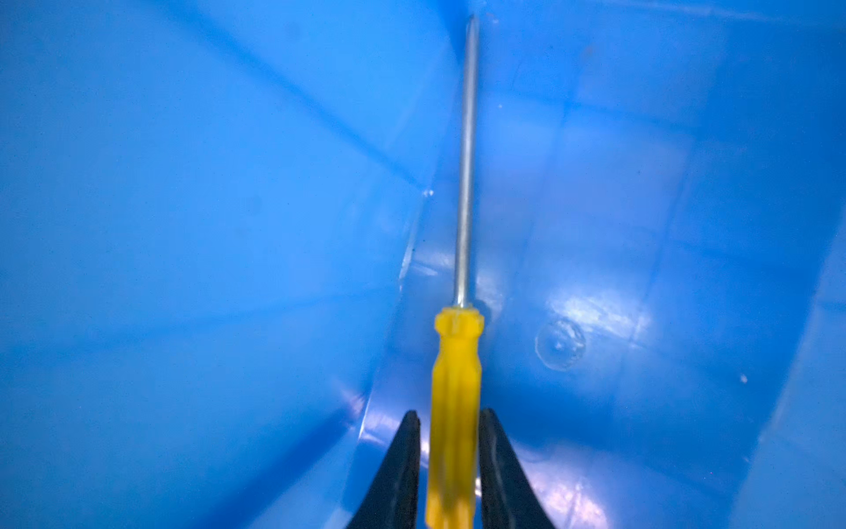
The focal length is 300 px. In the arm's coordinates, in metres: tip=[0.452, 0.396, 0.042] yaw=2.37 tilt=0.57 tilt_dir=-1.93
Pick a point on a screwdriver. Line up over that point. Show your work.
Screwdriver: at (458, 362)
Spot straight below the gripper: (437, 425)
Gap right in the image: about 0.008 m
Gap up in the image: about 0.022 m
Image right, in the arm's axes = (cos(yaw), sin(yaw)) = (cos(2.37), sin(2.37)) = (-0.717, 0.697)
Image up, in the arm's axes = (-sin(yaw), cos(yaw)) = (-0.697, -0.717)
Move = gap right * image right + gap up * image up = 0.008 * (-0.717, 0.697) + 0.022 * (-0.697, -0.717) = (-0.021, -0.010) m
Goal = tip + move = (0.452, 0.396) + (-0.021, -0.010) = (0.431, 0.386) m
Distance to move = sqrt((-0.021)^2 + (-0.010)^2) = 0.023 m
Lined up before moving (within 0.02 m)? 0.023 >= 0.02, so no
